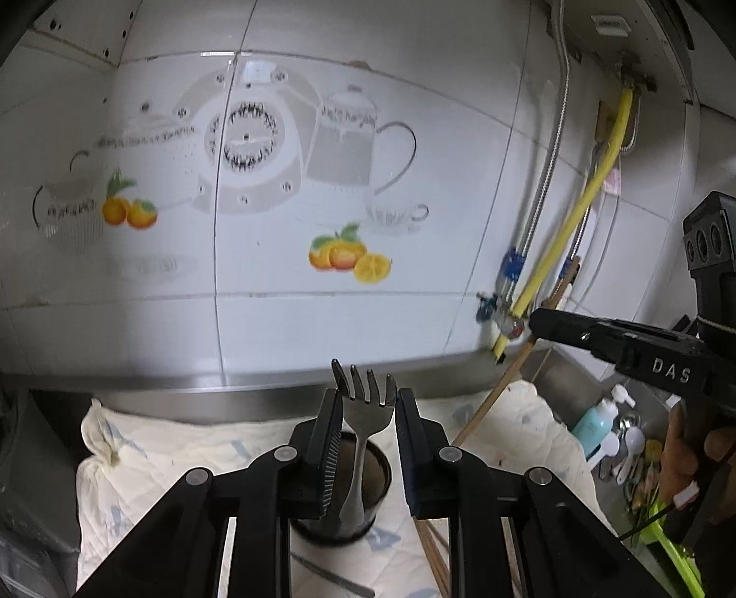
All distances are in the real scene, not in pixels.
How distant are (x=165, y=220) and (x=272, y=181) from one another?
11.3cm

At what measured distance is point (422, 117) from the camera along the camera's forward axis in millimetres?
280

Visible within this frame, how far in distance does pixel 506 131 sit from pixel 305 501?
0.42 metres

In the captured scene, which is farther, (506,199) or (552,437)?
(552,437)

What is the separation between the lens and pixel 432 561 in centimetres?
25.5

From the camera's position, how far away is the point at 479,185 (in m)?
0.35

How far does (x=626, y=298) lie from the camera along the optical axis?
0.43 meters

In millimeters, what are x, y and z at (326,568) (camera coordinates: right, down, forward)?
(-49, 302, 235)

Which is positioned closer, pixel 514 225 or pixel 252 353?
pixel 252 353

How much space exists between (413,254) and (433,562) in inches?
15.37

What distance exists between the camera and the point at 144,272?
247 mm

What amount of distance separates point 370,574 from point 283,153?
459 mm

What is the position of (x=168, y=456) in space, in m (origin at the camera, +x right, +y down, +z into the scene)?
(-0.277, 0.211, 0.303)

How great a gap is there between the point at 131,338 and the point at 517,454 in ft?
1.98

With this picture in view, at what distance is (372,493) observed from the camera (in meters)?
0.25

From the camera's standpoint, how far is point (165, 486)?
26.5 cm

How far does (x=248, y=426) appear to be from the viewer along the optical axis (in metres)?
0.35

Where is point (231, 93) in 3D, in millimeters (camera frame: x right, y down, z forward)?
(-123, -188, 205)

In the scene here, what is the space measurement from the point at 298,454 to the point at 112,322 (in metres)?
0.32

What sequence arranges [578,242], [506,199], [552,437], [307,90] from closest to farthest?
[307,90] < [506,199] < [578,242] < [552,437]

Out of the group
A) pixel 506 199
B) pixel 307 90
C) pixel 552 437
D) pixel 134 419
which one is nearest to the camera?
pixel 307 90

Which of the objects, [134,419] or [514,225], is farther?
[514,225]

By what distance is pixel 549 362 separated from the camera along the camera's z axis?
582 mm
